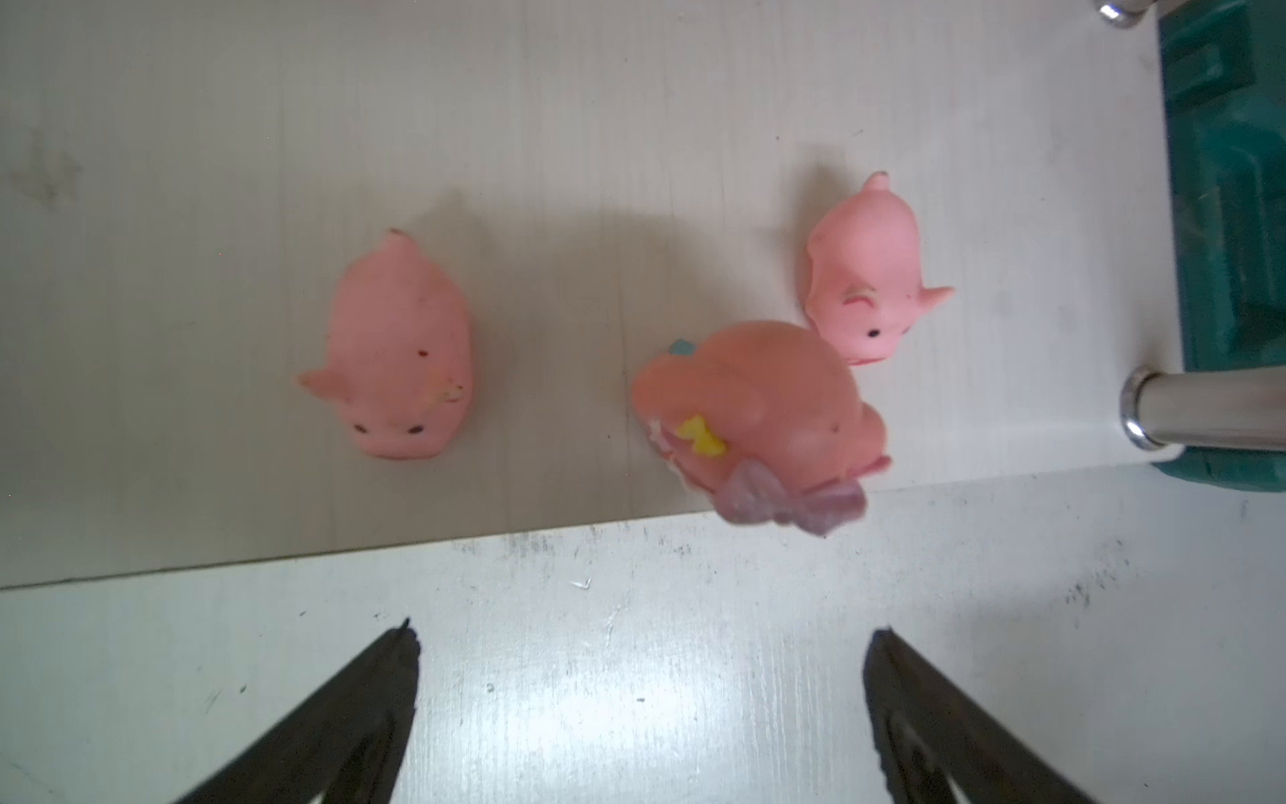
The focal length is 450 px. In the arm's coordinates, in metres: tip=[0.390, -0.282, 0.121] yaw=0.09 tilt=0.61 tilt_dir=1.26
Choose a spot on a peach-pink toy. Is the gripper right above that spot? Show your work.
Peach-pink toy: pixel (395, 378)
Going straight down, the gripper lands at: (579, 547)
Gap right in the image ≈ -0.052 m
Gap up in the image ≈ 0.056 m
Image right, in the arm's axes = (cos(yaw), sin(yaw)) = (cos(0.09), sin(0.09)) = (0.996, 0.090)
Image up, in the arm's axes = (-sin(yaw), cos(yaw)) = (-0.090, 0.996)
Move = gap right * image right + gap up * image up = -0.052 * (0.996, 0.090) + 0.056 * (-0.090, 0.996) = (-0.057, 0.051) m
Target = tip + move = (0.390, -0.282) + (-0.057, 0.051) = (0.333, -0.231) m
Distance to move = sqrt((-0.057)^2 + 0.051^2) = 0.076 m
Lined up (within 0.02 m)? 0.076 >= 0.02, so no
